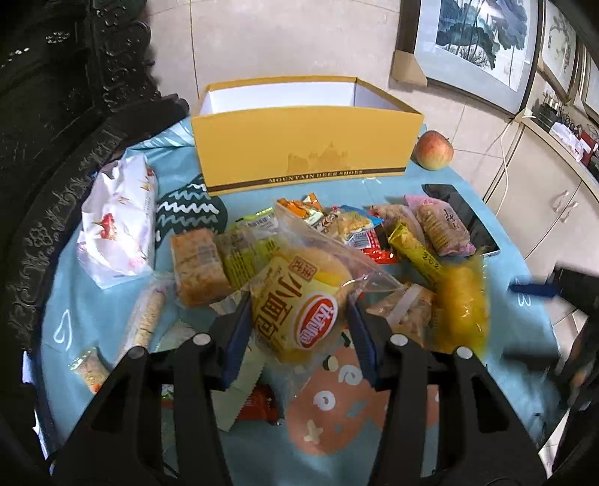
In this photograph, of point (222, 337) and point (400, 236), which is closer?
point (222, 337)

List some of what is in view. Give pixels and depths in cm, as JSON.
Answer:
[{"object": "open yellow cardboard shoe box", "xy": [305, 149], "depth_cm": 28.5}, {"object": "yellow plastic-wrapped small bread packet", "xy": [295, 299], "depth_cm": 10.3}]

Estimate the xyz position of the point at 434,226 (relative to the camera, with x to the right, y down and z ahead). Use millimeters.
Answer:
(164, -14, 244)

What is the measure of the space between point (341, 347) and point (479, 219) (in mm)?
303

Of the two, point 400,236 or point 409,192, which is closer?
point 400,236

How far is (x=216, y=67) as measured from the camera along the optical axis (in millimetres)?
378

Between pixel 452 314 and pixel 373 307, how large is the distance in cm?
6.9

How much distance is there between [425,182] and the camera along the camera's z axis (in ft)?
1.180

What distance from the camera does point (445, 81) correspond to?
0.432 m

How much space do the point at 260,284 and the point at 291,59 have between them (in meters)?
0.511

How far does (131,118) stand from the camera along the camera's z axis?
337mm

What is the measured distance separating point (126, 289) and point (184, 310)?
86mm

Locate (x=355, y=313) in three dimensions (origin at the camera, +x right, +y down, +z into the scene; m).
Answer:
(0.025, 0.033, 0.097)

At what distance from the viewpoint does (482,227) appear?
277mm

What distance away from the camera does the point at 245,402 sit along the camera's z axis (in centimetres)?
14.0

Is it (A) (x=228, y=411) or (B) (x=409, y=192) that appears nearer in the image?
(A) (x=228, y=411)

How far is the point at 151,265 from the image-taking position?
0.221 meters

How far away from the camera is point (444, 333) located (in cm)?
15.4
